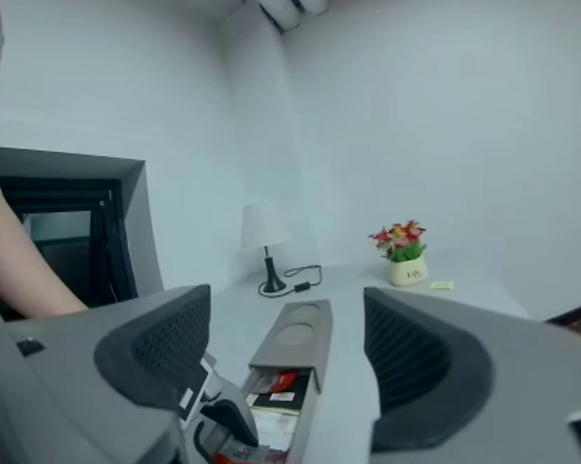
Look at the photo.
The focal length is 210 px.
The distance from pixel <291, 336> to the box at pixel <305, 331> is thirty-one millimetres.
Taking depth into account, pixel <332, 118> and pixel <192, 83> are eight hundred thirty millimetres apart.
Depth-wise, of the box at pixel <305, 331> and pixel <332, 118>, the nearer is the box at pixel <305, 331>.
The distance between the lens and pixel <121, 110> is five hundred ninety-one millimetres.
In this image, the depth of pixel <192, 83> is roughly nine hundred three millimetres.
Measured from the camera, the farther of pixel <194, 352> and pixel <152, 87> is pixel <152, 87>.
In camera coordinates, pixel <388, 245> has a depth of six hundred sixty millimetres.
Seen from the camera, pixel <291, 336> lies at a depth of four hundred ten millimetres.
